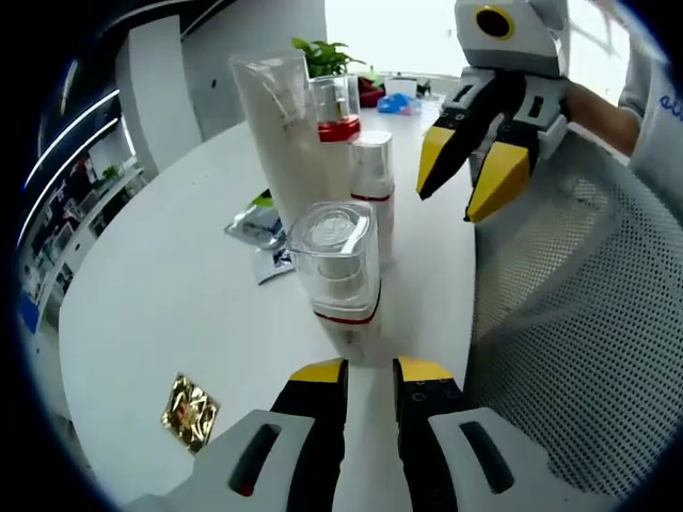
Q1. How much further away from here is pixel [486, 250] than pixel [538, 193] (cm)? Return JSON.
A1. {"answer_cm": 6}

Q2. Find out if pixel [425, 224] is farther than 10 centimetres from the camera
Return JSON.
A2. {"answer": true}

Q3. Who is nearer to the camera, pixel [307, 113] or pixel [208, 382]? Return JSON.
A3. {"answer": "pixel [307, 113]"}

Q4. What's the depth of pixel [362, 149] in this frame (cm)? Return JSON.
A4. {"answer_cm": 13}

